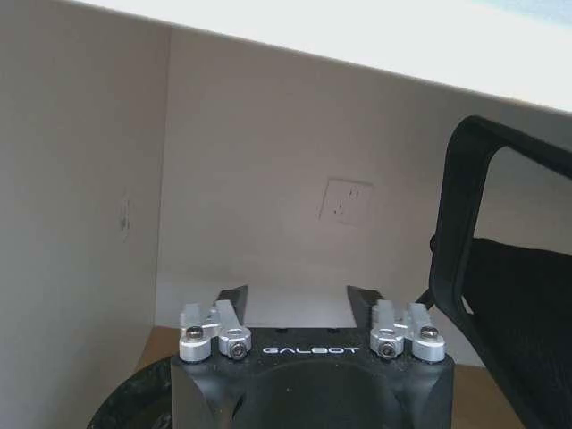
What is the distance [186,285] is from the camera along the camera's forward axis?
0.703 m

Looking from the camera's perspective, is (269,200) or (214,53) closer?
(214,53)

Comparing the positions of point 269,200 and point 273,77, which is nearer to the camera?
point 273,77

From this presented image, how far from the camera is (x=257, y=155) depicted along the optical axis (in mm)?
621

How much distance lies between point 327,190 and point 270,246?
15.2 cm

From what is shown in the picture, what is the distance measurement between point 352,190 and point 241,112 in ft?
0.799

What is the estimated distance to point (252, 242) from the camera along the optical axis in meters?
0.675

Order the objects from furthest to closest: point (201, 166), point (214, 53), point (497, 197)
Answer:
1. point (497, 197)
2. point (201, 166)
3. point (214, 53)

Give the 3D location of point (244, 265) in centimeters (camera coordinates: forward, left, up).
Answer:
(69.0, 7.3, -9.6)

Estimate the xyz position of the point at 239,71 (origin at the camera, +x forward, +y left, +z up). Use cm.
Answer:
(58.0, 6.9, 24.3)

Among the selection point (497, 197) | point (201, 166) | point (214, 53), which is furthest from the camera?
point (497, 197)

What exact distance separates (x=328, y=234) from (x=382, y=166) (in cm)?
16.1

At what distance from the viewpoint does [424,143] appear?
638mm

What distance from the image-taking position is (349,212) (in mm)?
664

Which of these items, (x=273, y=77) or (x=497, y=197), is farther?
(x=497, y=197)

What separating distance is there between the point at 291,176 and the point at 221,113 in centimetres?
16.4

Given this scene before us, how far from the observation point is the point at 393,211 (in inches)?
26.50

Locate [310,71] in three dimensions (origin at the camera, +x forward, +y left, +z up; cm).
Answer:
(58.3, -4.8, 24.3)

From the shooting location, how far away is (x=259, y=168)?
2.063ft

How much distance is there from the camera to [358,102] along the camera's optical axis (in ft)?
1.996

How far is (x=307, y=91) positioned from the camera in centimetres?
59.5

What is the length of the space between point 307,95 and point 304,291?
377 mm

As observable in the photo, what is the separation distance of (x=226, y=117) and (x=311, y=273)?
0.338m
